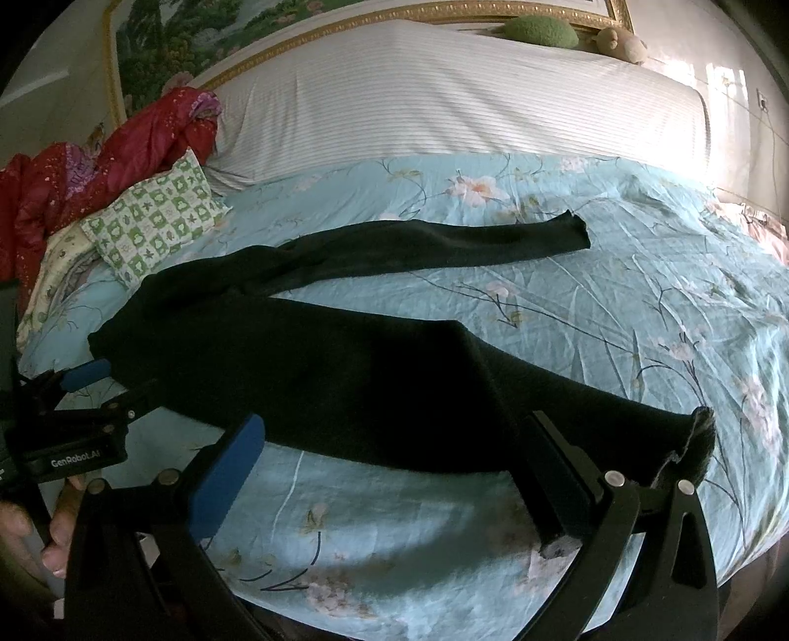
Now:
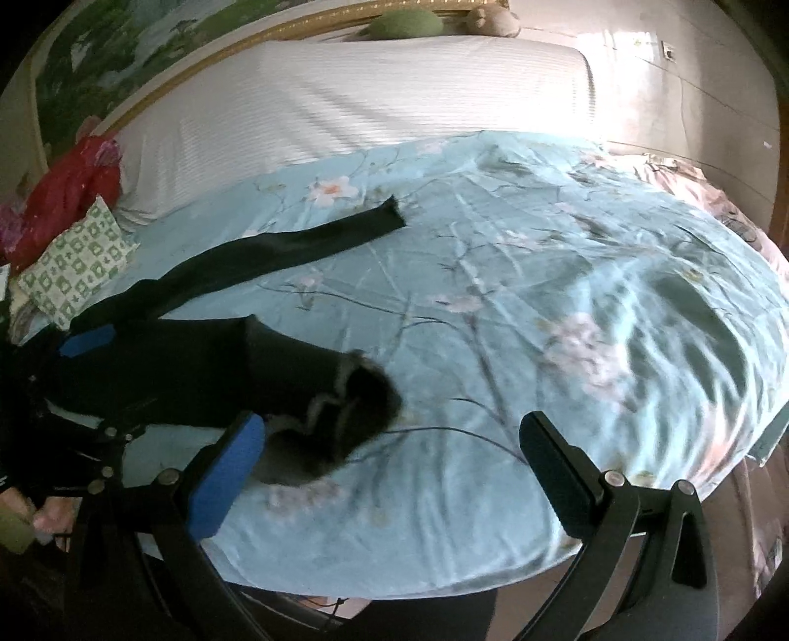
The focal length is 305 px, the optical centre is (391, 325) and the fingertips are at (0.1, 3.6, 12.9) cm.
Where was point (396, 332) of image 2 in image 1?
[636, 373]
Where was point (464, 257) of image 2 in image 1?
[662, 298]
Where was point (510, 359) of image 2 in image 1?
[723, 413]
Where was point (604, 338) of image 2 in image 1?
[768, 400]
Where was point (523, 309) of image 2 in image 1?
[722, 365]
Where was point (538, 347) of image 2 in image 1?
[738, 404]
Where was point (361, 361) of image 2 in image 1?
[708, 424]
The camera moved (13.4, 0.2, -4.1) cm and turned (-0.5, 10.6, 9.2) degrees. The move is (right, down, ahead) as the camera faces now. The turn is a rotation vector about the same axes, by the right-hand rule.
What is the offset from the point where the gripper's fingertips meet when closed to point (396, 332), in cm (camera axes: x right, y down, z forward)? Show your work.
Match in image 1: (636, 373)
Lens distortion: too large to triangulate
Depth by eye ~ 22.5 cm
Right of the camera = (x - centre x) * depth / focal length = (396 - 391) * 22.5 / 305 = 0.4 cm
Down from the camera = (y - centre y) * depth / focal length = (332 - 325) * 22.5 / 305 = 0.5 cm
Offset = (right, down, depth) - fingertips = (0.4, 0.5, 22.5) - (0.1, 3.6, 12.9) = (0.3, -3.1, 9.6) cm
Between the fingers? no
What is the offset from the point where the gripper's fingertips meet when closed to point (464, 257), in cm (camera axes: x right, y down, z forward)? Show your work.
Match in image 1: (662, 298)
Lens distortion: too large to triangulate
Depth by eye ~ 28.0 cm
Right of the camera ~ 7.0 cm
Down from the camera ~ -6.5 cm
Offset = (right, down, depth) - fingertips = (7.0, -6.5, 28.0) - (0.1, 3.6, 12.9) = (6.9, -10.1, 15.1) cm
Between the fingers? no
